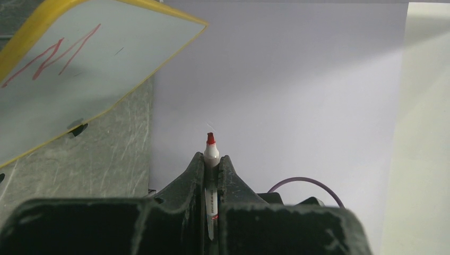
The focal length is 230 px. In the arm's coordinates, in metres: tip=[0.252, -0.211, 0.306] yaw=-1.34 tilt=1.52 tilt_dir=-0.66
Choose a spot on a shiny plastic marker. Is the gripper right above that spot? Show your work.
Shiny plastic marker: at (211, 156)
Where the gripper would land: left of the picture
Error right in the picture ≈ -0.025 m (measured parallel to the ground, though from here the point appears right of the landing spot)
Error up in the picture ≈ 0.008 m
Picture right, in the arm's axes = (cos(yaw), sin(yaw)) = (cos(-1.34), sin(-1.34)) = (0.229, -0.973)
Picture up, in the arm's axes = (-sin(yaw), cos(yaw)) = (0.973, 0.229)
Move = error right × picture right + error up × picture up = -0.025 × (0.229, -0.973) + 0.008 × (0.973, 0.229) = (0.002, 0.026) m
Goal = tip + move = (0.252, -0.211) + (0.002, 0.026) = (0.254, -0.185) m
Distance to move = √(0.002² + 0.026²) = 0.026 m
Lined up (within 0.02 m)? 0.026 ≥ 0.02, so no
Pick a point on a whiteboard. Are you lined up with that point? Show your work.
Whiteboard: at (111, 40)
Where the gripper would land: left of the picture
Error right in the picture ≈ 0.028 m
Error up in the picture ≈ 0.077 m
Picture right, in the arm's axes = (cos(yaw), sin(yaw)) = (cos(-1.34), sin(-1.34)) = (0.229, -0.973)
Picture up, in the arm's axes = (-sin(yaw), cos(yaw)) = (0.973, 0.229)
Move = error right × picture right + error up × picture up = 0.028 × (0.229, -0.973) + 0.077 × (0.973, 0.229) = (0.081, -0.010) m
Goal = tip + move = (0.252, -0.211) + (0.081, -0.010) = (0.333, -0.221) m
Distance to move = √(0.081² + (-0.010)²) = 0.082 m
Lined up (within 0.02 m)? 0.082 ≥ 0.02, so no
